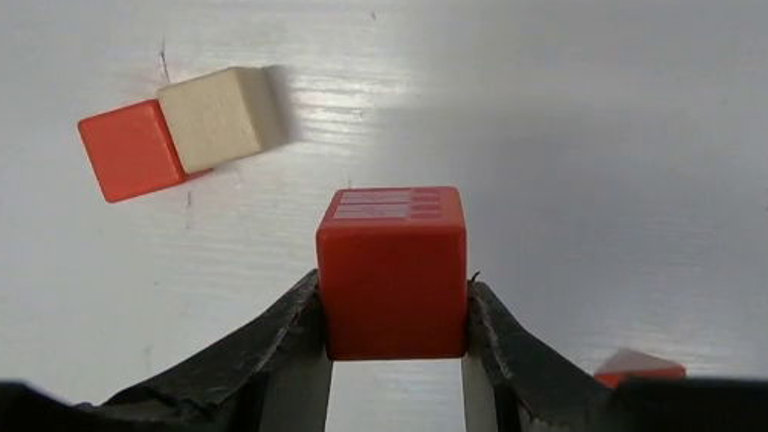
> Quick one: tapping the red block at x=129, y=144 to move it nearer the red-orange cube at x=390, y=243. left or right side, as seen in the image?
left
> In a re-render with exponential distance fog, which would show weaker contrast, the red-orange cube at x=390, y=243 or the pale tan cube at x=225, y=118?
the pale tan cube
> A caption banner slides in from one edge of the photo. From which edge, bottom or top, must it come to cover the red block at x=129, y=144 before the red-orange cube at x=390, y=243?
top
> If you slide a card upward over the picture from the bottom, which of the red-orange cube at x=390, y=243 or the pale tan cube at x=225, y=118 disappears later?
the pale tan cube
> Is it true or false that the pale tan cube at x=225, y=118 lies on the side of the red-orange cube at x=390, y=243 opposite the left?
false
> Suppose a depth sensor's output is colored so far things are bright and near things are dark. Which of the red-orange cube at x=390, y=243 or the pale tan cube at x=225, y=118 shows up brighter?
the pale tan cube
